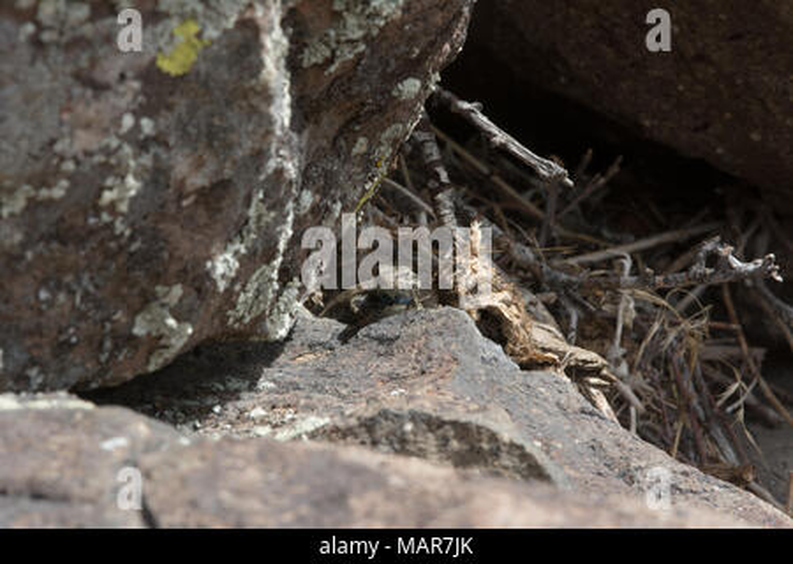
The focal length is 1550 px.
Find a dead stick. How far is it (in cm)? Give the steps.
Position in the image: (644, 244)
Opposite edges: (566, 261), (719, 224)
Size in pixels = √((719 - 566)² + (261 - 224)²) = 157 px
Actual size ≈ 9.6 cm
Distance from the camera = focal length × actual size / size in pixels = 1550 × 9.6 / 157 = 94.8 cm
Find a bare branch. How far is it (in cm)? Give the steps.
Position in the image: (503, 138)
Opposite edges: (436, 92), (571, 185)
Size in pixels = √((571 - 436)² + (185 - 92)²) = 164 px
Actual size ≈ 8.1 cm
Distance from the camera = focal length × actual size / size in pixels = 1550 × 8.1 / 164 = 76.6 cm
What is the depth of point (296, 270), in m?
0.656
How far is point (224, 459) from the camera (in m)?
0.523
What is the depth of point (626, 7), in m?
0.815
